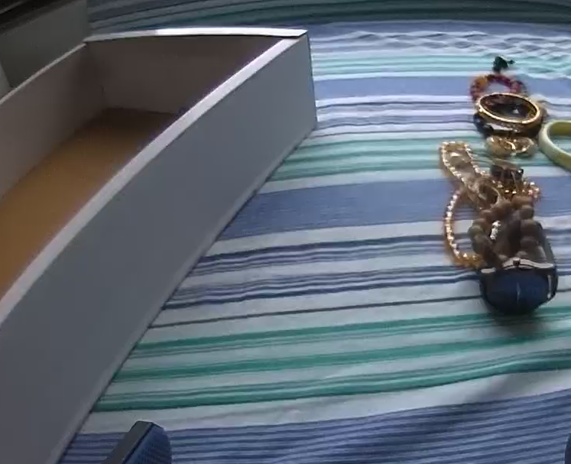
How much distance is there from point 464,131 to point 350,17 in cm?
36.0

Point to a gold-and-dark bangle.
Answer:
(509, 112)

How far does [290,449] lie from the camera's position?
23.2 centimetres

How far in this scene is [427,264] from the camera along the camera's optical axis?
311 millimetres

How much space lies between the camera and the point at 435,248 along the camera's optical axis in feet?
1.050

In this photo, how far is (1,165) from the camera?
1.530 ft

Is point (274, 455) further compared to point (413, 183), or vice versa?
point (413, 183)

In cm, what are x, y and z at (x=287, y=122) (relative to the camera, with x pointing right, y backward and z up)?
(0.0, -40.9, 9.6)

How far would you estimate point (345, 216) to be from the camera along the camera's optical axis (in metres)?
0.357

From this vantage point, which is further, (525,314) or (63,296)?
(525,314)

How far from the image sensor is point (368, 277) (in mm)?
311

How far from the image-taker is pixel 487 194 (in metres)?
0.348

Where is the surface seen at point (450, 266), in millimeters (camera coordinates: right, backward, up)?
(112, -306, -22)

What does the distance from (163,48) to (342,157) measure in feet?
0.760

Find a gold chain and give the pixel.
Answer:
(452,226)

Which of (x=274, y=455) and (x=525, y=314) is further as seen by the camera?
(x=525, y=314)

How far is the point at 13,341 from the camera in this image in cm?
21.1

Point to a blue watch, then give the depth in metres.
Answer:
[519, 288], 0.259 metres

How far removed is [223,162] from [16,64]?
70.1cm

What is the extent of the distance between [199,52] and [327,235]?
24.2 centimetres
